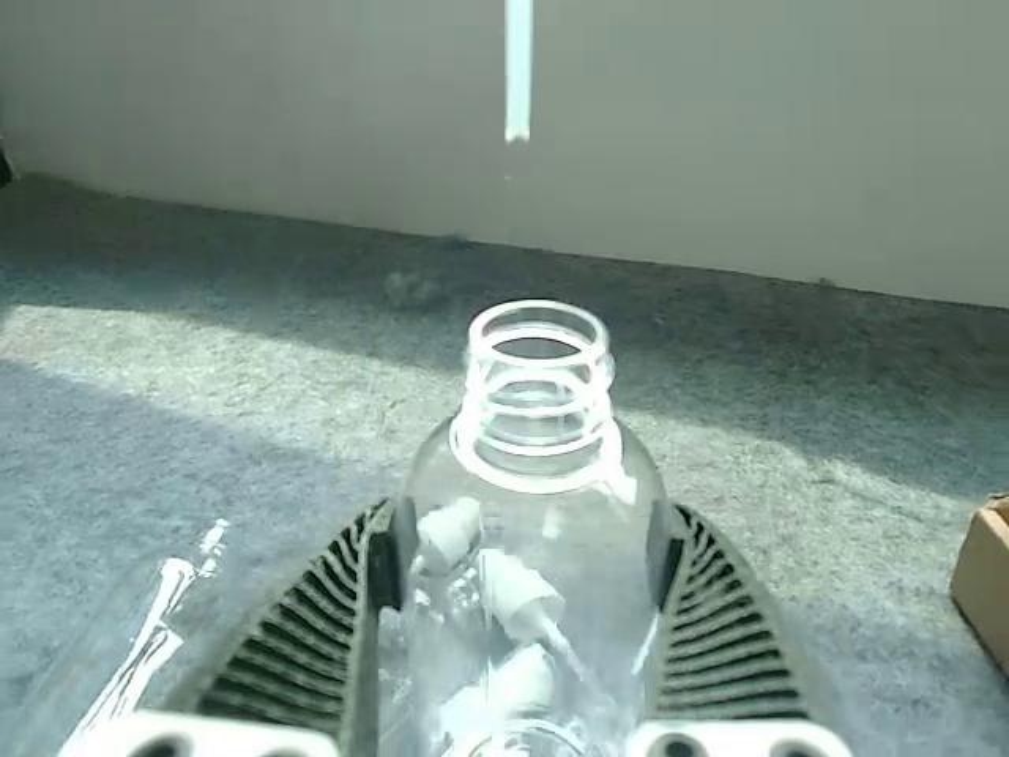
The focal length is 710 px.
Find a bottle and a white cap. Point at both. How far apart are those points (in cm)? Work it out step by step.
Bottle: pixel (533, 489), depth ≈ 10.7 cm
White cap: pixel (450, 529), depth ≈ 11.0 cm
Offset across the image ≈ 1.4 cm
Depth offset = 11.0 - 10.7 = 0.3 cm
Total distance = sqrt(offset across the image^2 + depth offset^2) = sqrt(1.4^2 + 0.3^2) = 1.4 cm
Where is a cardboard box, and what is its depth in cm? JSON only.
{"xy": [979, 587], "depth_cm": 23.5}
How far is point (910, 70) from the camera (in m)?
0.358
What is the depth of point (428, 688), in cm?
11.9
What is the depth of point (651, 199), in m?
0.446
